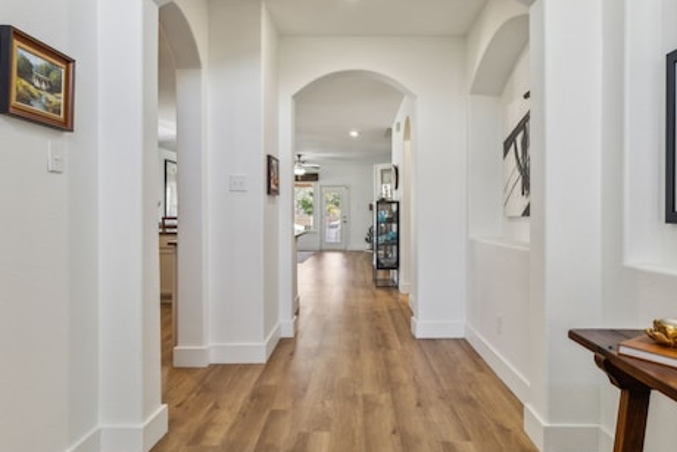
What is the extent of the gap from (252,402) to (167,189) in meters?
8.63

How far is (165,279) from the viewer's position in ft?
16.9

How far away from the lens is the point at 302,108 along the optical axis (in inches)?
255

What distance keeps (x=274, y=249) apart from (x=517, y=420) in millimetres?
2105

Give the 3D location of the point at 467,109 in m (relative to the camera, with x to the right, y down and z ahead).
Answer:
(1.06, -0.96, 3.74)

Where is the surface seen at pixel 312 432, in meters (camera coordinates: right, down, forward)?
(-0.12, 0.98, 2.22)

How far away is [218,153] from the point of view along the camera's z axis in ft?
10.6

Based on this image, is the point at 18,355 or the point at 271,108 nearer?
the point at 18,355

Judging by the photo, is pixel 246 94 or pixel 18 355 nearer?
pixel 18 355

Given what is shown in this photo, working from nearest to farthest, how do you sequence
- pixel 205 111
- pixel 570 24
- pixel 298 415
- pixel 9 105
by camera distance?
pixel 9 105, pixel 570 24, pixel 298 415, pixel 205 111

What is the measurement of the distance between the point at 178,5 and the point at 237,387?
2275 mm

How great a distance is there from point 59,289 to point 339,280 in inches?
228

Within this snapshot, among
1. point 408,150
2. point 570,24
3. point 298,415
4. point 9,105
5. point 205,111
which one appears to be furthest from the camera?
point 408,150

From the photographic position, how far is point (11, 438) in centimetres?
152

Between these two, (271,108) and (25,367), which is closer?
(25,367)

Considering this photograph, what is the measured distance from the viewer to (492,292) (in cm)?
318

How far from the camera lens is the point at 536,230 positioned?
2.07m

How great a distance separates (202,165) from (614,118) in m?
2.42

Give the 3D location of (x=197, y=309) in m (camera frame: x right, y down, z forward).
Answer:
(-0.95, 0.57, 3.17)

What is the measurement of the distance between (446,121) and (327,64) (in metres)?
1.11

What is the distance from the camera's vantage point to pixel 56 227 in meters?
1.74

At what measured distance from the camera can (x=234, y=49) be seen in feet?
10.6

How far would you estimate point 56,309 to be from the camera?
1.75 metres
